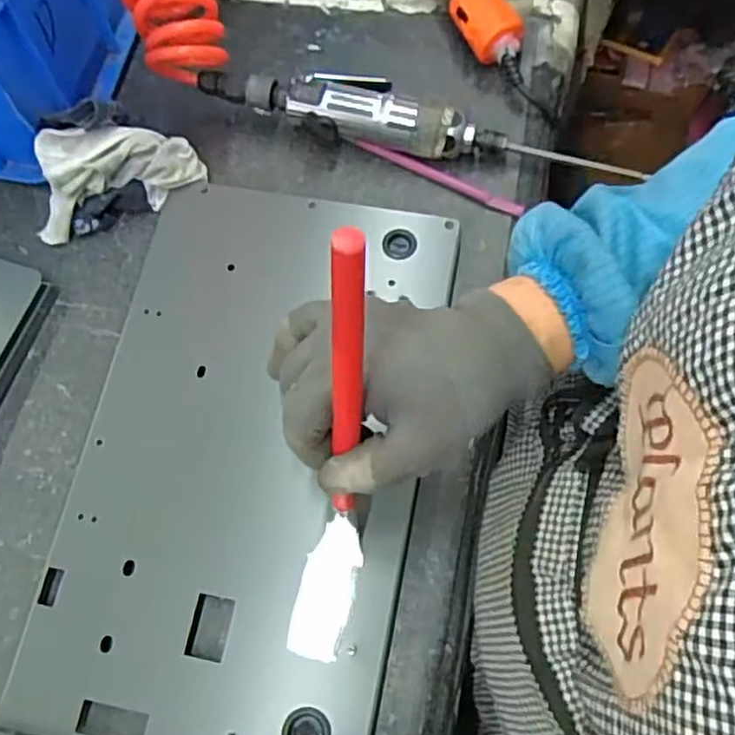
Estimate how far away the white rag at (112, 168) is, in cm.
55.4
